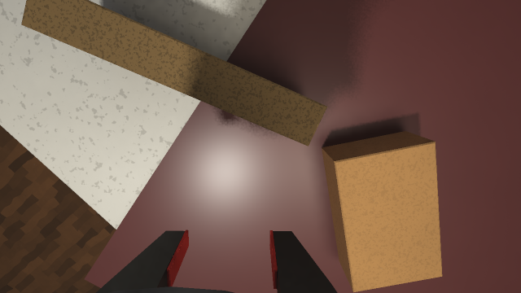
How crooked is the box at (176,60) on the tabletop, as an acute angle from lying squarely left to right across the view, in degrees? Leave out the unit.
23
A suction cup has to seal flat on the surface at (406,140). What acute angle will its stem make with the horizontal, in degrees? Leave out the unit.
0
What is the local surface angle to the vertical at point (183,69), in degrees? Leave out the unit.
90
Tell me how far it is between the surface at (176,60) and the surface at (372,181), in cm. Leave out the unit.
13.4
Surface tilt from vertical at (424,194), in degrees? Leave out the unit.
90
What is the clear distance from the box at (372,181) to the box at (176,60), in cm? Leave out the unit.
2.7
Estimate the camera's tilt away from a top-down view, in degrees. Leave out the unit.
14
